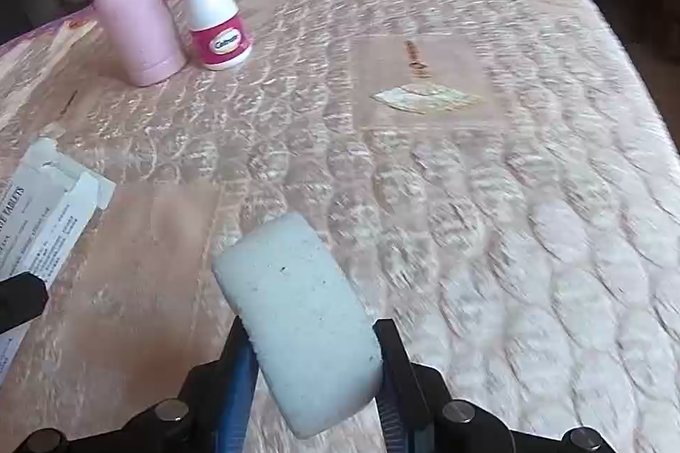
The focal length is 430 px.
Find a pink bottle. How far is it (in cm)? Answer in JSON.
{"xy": [130, 8], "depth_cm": 34.1}
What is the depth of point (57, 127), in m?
0.411
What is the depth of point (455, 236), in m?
0.214
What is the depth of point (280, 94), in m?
0.336
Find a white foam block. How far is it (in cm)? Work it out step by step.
Position in the image: (303, 316)
Endpoints: (253, 347), (356, 296)
Apparent span = √((356 − 253)² + (347 − 296)²) = 115 px
Actual span ≈ 2.8 cm
Depth = focal length × actual span ÷ apparent span = 430 × 2.8 ÷ 115 = 10.5 cm
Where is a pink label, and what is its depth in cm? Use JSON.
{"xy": [221, 42], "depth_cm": 36.3}
